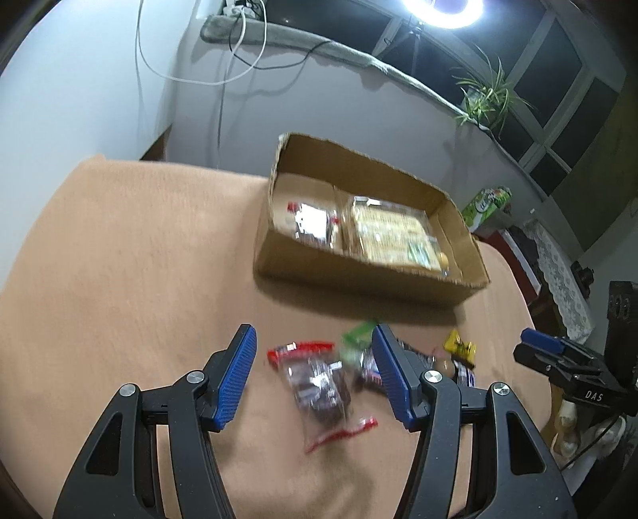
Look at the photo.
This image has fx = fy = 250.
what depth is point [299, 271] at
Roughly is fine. ~0.20 m.
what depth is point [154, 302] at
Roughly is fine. ~0.16 m.
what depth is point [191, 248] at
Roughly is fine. ~0.20 m.
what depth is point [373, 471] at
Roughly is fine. ~0.14 m.
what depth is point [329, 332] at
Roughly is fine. ~0.20 m.
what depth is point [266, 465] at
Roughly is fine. ~0.12 m.
